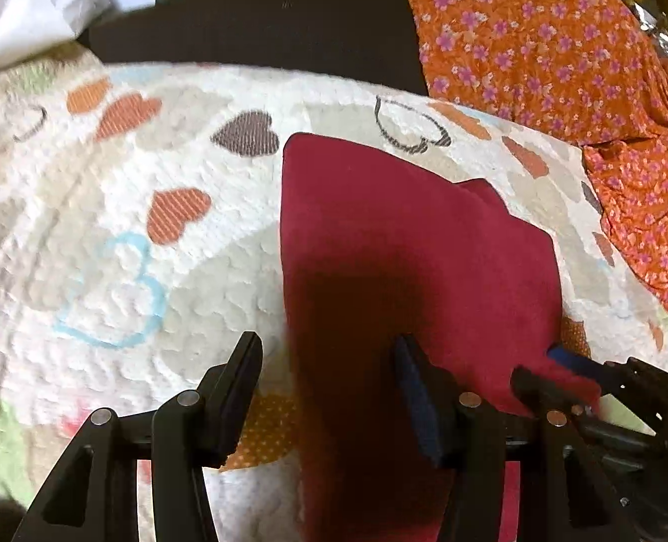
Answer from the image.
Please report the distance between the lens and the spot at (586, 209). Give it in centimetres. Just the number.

36.8

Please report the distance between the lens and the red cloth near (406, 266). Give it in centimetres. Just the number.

16.7

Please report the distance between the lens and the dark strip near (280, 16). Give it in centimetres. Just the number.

34.9

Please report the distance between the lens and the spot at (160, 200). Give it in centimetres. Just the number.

22.7

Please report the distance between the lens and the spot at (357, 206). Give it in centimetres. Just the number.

17.3

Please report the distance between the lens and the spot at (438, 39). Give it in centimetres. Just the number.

37.2

